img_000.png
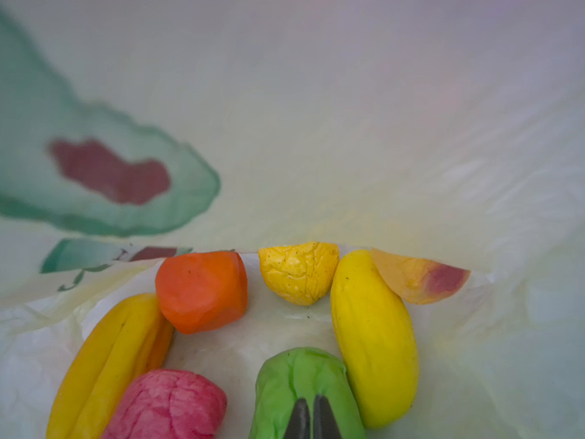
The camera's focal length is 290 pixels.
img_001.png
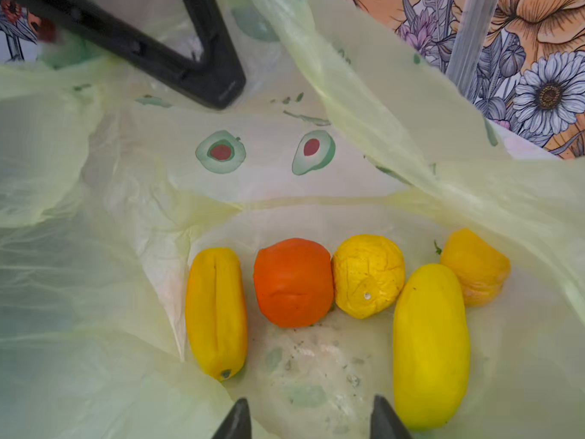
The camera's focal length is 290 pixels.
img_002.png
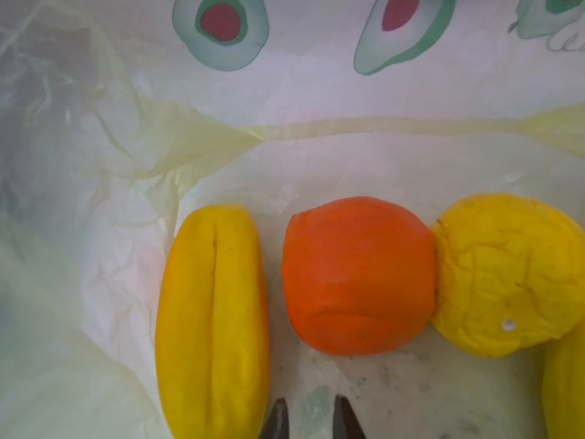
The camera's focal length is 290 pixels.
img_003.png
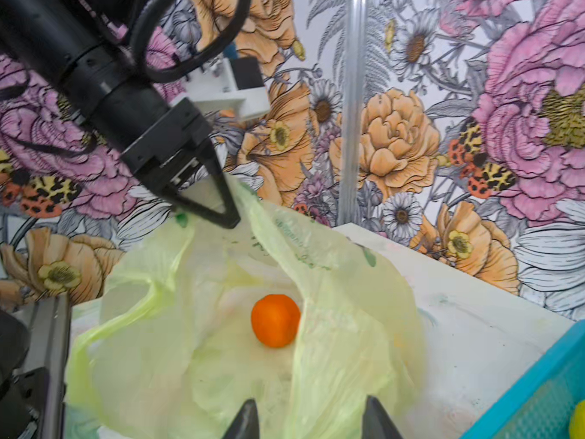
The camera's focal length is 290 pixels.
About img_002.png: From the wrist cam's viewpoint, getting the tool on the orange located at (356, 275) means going up.
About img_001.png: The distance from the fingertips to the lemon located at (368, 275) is 15.1 centimeters.
